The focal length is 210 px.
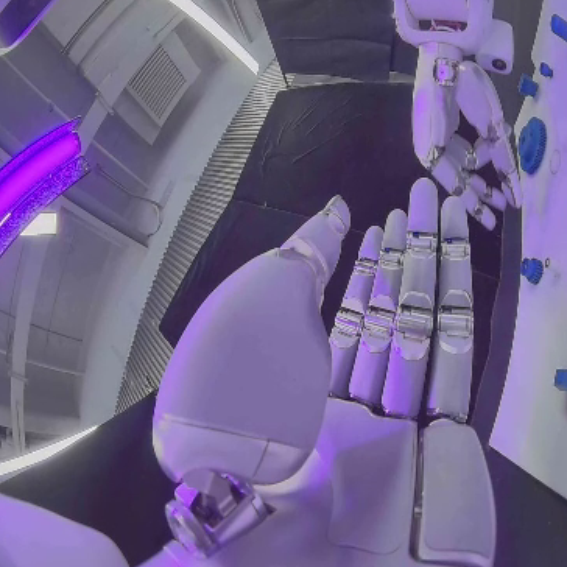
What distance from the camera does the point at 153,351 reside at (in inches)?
46.15

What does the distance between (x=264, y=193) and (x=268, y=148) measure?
26.5cm

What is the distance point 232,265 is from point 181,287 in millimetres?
356

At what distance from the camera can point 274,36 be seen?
987 millimetres

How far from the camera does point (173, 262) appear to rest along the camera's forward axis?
4.288ft

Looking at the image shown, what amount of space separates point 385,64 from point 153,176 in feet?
6.589

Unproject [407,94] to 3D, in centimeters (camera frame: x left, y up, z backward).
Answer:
(-64.6, 81.8, -82.5)

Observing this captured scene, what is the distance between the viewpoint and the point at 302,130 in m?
1.041

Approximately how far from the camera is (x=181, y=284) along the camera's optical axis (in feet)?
3.649

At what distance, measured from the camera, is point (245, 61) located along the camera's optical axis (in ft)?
5.094

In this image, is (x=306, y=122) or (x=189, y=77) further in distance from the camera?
(x=189, y=77)

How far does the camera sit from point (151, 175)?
1709 mm

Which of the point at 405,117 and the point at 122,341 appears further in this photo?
the point at 122,341

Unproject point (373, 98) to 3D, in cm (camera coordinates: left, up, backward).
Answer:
(-46.9, 80.5, -90.4)

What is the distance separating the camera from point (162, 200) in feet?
5.209

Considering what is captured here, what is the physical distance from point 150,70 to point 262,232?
1824 mm
